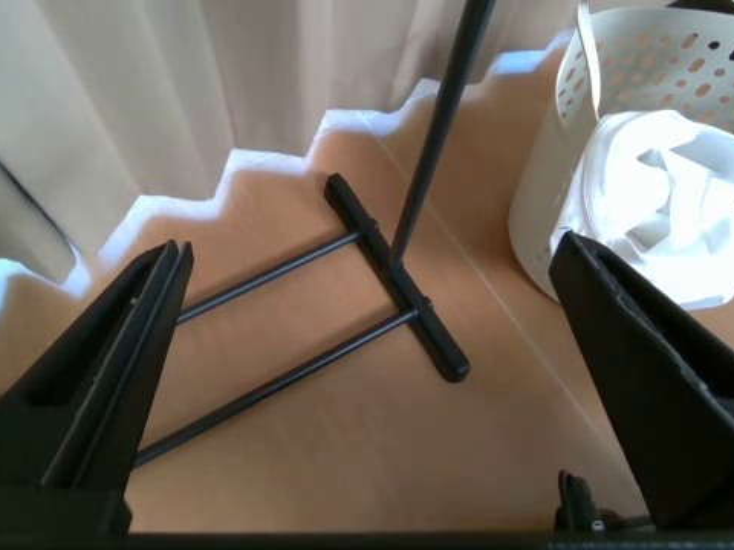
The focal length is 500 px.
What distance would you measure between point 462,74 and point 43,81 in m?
0.48

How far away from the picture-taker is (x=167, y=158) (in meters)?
0.74

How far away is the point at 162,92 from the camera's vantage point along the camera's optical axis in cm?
62.9

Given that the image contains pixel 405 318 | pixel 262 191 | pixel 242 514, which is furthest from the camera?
pixel 262 191

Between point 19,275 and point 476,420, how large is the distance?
30.58 inches

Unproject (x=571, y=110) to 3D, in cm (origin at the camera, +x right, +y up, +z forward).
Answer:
(27.3, 22.1, 68.8)

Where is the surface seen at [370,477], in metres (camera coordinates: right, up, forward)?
(0.005, -0.289, 0.714)

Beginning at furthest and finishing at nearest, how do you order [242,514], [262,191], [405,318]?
[262,191]
[405,318]
[242,514]

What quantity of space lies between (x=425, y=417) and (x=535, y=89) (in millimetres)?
765

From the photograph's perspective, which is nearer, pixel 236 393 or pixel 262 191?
pixel 236 393

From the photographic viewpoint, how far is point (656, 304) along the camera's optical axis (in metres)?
0.18

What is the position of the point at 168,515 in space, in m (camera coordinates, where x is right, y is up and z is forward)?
(-0.270, -0.330, 0.663)

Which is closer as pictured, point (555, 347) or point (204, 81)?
point (204, 81)

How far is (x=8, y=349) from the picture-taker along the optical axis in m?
0.74

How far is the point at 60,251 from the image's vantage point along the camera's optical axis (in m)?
0.73

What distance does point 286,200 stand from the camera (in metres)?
0.92

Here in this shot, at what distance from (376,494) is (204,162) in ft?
1.87

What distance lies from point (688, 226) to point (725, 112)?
428mm

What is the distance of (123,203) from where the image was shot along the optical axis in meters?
0.80

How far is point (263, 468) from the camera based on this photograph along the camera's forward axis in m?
0.70

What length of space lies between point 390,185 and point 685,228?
52.1 cm

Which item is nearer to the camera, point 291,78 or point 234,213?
point 291,78

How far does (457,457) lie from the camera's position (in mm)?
739
